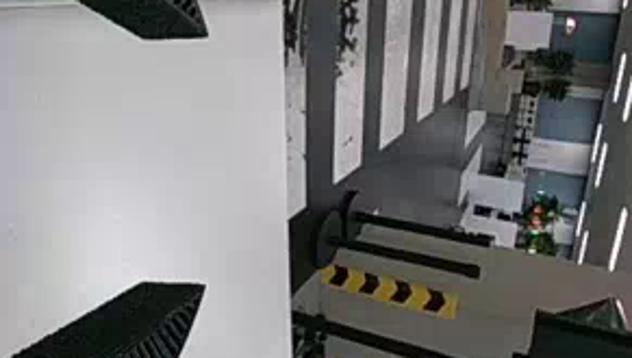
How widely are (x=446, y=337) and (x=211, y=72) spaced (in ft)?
7.780

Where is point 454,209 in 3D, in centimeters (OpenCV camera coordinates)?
(206.8, 45.2, 682.3)

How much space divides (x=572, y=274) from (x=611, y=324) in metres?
1.233

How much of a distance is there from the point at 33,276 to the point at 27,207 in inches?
2.28

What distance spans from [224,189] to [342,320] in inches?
94.11

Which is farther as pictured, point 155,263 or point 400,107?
point 400,107

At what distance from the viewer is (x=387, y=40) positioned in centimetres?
311.0

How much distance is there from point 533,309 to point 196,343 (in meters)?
2.271

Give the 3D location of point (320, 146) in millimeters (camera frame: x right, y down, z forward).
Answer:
(30, -174, 2505)

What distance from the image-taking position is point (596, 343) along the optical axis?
4.938ft

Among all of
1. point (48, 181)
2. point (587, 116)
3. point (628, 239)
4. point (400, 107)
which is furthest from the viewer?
point (587, 116)

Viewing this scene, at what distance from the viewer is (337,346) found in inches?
113.41

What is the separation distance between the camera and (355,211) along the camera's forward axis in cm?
305.4

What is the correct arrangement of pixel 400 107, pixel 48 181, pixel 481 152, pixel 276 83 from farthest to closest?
pixel 481 152
pixel 400 107
pixel 276 83
pixel 48 181

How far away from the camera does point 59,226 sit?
1.339 feet

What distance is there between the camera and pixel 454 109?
554.1 centimetres

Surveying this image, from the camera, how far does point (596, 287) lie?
255.0 cm

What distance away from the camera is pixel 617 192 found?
27.702 feet

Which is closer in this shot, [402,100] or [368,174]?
[368,174]

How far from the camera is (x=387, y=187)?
12.136ft

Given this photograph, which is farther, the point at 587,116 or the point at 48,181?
the point at 587,116

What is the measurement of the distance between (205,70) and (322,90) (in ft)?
6.368

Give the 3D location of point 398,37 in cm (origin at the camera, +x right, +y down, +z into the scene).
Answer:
(59.0, -100.8, 327.3)
